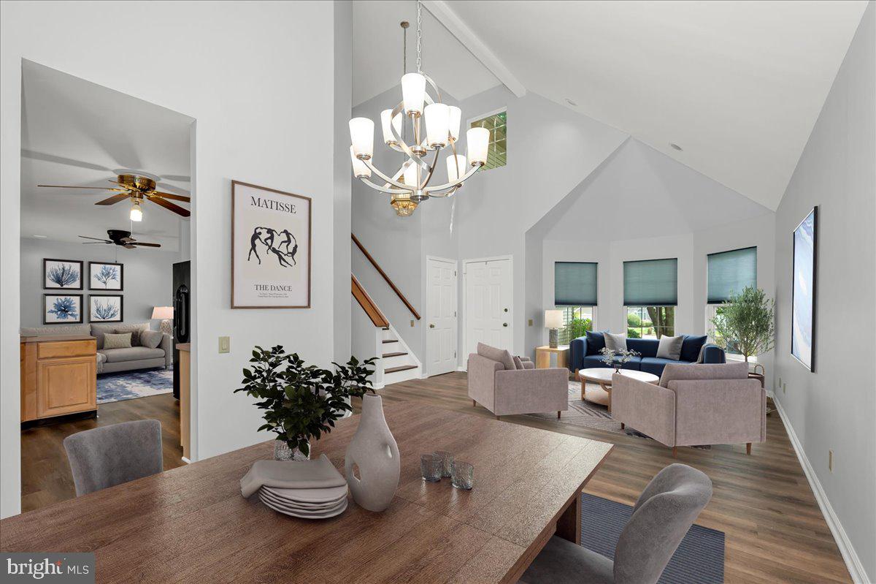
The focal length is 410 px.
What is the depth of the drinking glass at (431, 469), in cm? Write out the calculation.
Edge pixels: (432, 452), (432, 482)
True size ~ 9.4 cm
Size in the image = 482 - 452 = 30 px
Distance = focal length * true size / size in the image = 410 * 9.4 / 30 = 128.5 cm
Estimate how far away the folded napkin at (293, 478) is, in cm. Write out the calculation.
Edge pixels: (240, 483), (339, 472)
True size ~ 28.1 cm
Size in the image = sqrt((339 - 240)**2 + (483 - 472)**2) = 100 px
Distance = focal length * true size / size in the image = 410 * 28.1 / 100 = 115.2 cm
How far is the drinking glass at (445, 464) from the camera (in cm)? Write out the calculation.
Edge pixels: (442, 451), (449, 478)
True size ~ 8.9 cm
Size in the image = sqrt((449 - 442)**2 + (478 - 451)**2) = 28 px
Distance = focal length * true size / size in the image = 410 * 8.9 / 28 = 130.3 cm
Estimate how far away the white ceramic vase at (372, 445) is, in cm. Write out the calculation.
Edge pixels: (373, 393), (372, 511)
True size ~ 31.1 cm
Size in the image = sqrt((373 - 372)**2 + (511 - 393)**2) = 118 px
Distance = focal length * true size / size in the image = 410 * 31.1 / 118 = 108.1 cm
